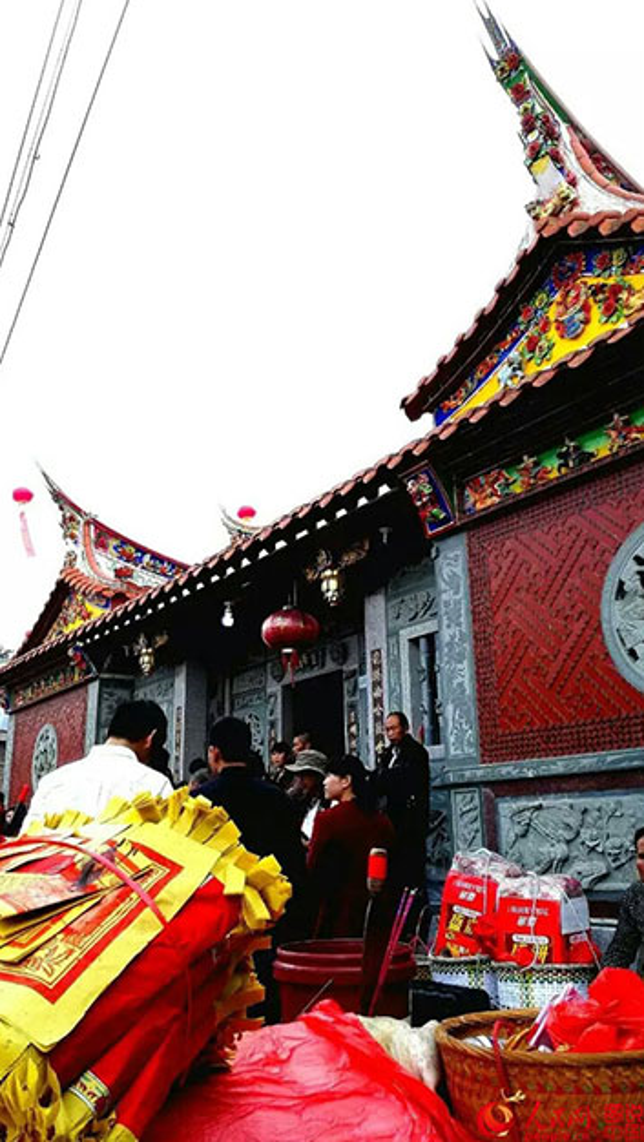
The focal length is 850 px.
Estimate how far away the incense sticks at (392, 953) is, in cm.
188.8
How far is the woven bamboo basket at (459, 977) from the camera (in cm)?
380.1
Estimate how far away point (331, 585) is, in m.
6.945
